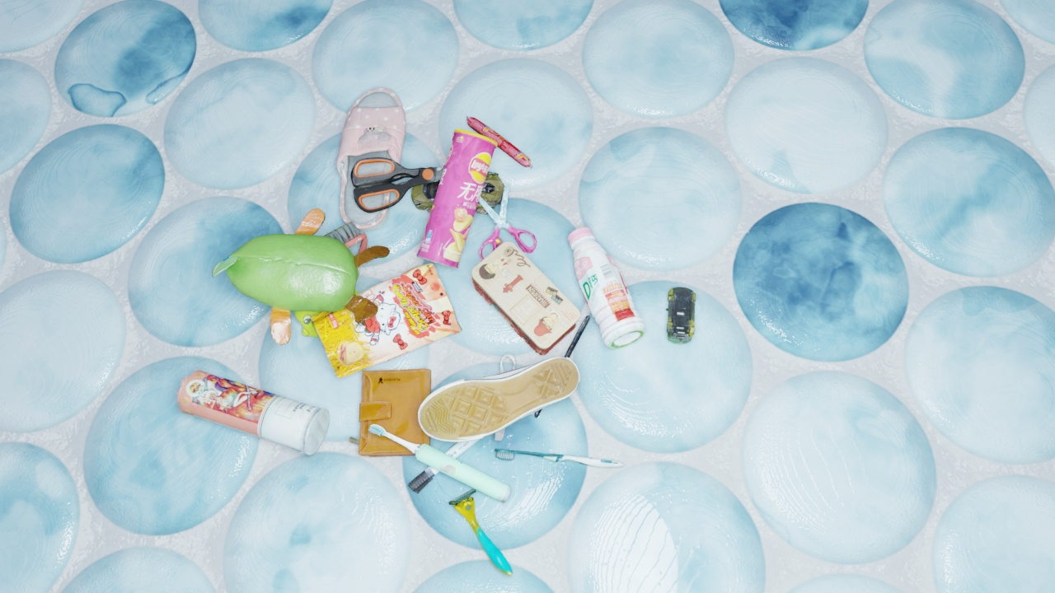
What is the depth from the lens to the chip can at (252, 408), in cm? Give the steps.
Opposite edges: (179, 389), (325, 435)
Physical size across the line of sight ≈ 23.0 cm
Apparent size = √((325 − 179)² + (435 − 389)²) = 153 px
Focal length ≈ 760 px
Distance = focal length × physical size / apparent size = 760 × 23.0 / 153 = 114.2 cm
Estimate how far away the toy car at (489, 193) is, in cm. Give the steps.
Opposite edges: (411, 192), (504, 189)
Physical size across the line of sight ≈ 15.4 cm
Apparent size = √((504 − 411)² + (192 − 189)²) = 93 px
Distance = focal length × physical size / apparent size = 760 × 15.4 / 93 = 125.8 cm
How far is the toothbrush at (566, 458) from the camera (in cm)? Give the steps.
Opposite edges: (495, 453), (622, 465)
Physical size across the line of sight ≈ 18.6 cm
Apparent size = √((622 − 495)² + (465 − 453)²) = 128 px
Distance = focal length × physical size / apparent size = 760 × 18.6 / 128 = 110.4 cm
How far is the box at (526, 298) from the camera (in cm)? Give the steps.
Opposite edges: (486, 255), (564, 337)
Physical size across the line of sight ≈ 17.6 cm
Apparent size = √((564 − 486)² + (337 − 255)²) = 113 px
Distance = focal length × physical size / apparent size = 760 × 17.6 / 113 = 118.4 cm
